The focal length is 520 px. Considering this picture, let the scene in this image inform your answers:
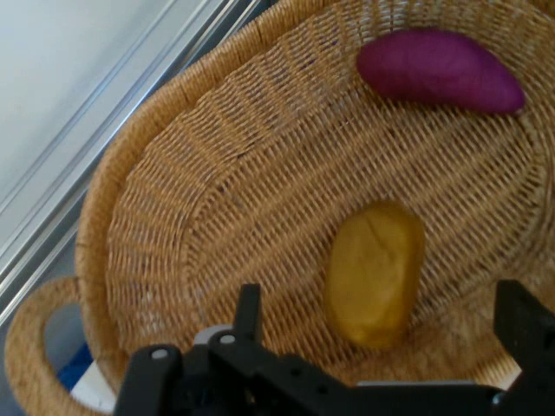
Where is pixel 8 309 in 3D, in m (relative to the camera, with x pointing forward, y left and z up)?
(0.431, 0.220, -0.084)

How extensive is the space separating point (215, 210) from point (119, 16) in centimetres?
19.9

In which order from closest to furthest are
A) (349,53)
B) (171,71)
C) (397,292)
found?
(397,292) < (349,53) < (171,71)

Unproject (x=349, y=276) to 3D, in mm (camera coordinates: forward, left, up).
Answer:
(313, -42, -41)

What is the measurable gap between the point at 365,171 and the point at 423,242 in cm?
8.3

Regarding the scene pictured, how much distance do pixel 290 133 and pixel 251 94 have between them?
0.041 meters

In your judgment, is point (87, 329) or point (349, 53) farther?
point (349, 53)

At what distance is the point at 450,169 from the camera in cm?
36.6

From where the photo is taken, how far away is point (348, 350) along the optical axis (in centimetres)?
34.3

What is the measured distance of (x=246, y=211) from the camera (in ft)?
1.280

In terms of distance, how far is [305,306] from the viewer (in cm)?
35.9

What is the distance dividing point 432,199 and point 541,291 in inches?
3.46

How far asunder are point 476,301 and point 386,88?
15.5 cm

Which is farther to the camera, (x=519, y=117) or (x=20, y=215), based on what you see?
(x=20, y=215)

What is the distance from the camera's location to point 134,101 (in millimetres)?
445

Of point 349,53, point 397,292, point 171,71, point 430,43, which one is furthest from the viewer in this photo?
point 171,71

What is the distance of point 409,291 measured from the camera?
0.306 meters

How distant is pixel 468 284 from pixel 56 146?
0.345m

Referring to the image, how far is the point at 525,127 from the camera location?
1.179 ft

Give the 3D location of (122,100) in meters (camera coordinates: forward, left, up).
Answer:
(0.448, 0.132, 0.091)

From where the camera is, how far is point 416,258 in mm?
308

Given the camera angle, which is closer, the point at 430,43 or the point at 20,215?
the point at 430,43

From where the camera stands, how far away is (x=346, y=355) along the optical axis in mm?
343
